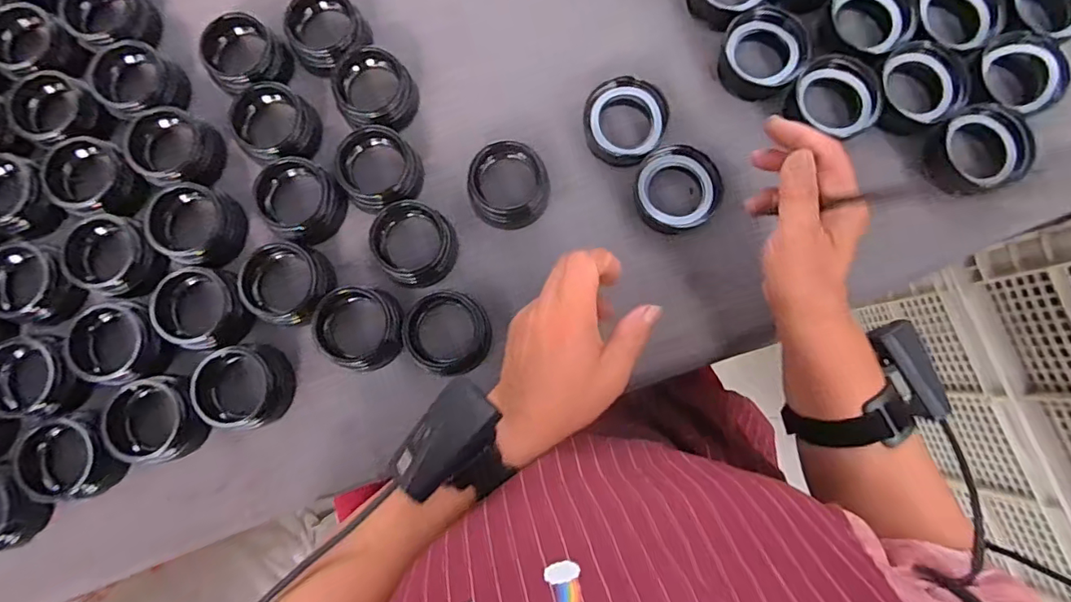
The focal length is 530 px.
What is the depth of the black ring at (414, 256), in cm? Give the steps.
Endpoints: (369, 244), (459, 244)
True span ≈ 7.1 cm
Span in the image = 459 − 369 = 90 px
Depth = focal length × true span ÷ span in the image = 530 × 7.1 ÷ 90 = 41.8 cm
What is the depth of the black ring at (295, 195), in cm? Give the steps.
Endpoints: (254, 200), (348, 200)
True span ≈ 7.4 cm
Span in the image = 348 − 254 = 94 px
Depth = focal length × true span ÷ span in the image = 530 × 7.4 ÷ 94 = 41.7 cm
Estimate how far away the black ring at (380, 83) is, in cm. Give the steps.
Endpoints: (331, 88), (417, 88)
True span ≈ 7.2 cm
Span in the image = 417 − 331 = 86 px
Depth = focal length × true span ÷ span in the image = 530 × 7.2 ÷ 86 = 44.4 cm
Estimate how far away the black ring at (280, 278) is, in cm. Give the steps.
Endpoints: (236, 283), (337, 283)
True span ≈ 7.9 cm
Span in the image = 337 − 236 = 101 px
Depth = focal length × true span ÷ span in the image = 530 × 7.9 ÷ 101 = 41.5 cm
